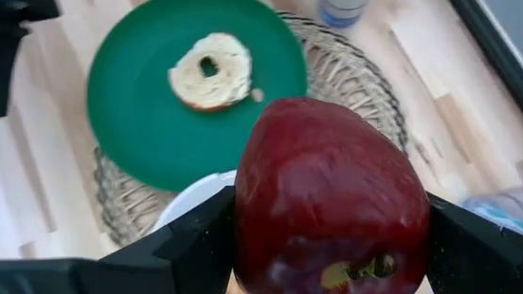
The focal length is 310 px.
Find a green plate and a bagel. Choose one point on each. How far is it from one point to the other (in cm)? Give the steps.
Green plate: pixel (171, 143), depth ≈ 36.2 cm
Bagel: pixel (209, 93), depth ≈ 34.9 cm
Gap in the image plane ≈ 7.5 cm
Depth gap = 36.2 - 34.9 = 1.3 cm
Distance = √(gap in the image plane² + depth gap²) = √(7.5² + 1.3²) = 7.6 cm
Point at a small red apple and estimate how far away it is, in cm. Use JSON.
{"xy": [333, 208], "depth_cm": 7.2}
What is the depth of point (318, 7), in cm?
42.4
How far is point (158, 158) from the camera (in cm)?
35.1
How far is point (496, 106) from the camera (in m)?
0.396
